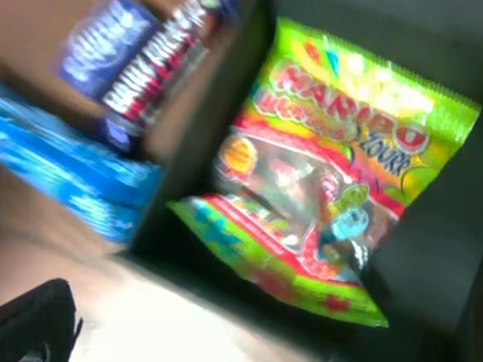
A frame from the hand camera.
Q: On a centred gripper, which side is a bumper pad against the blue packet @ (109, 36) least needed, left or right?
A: right
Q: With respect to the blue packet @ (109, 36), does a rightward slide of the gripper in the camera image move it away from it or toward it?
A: away from it
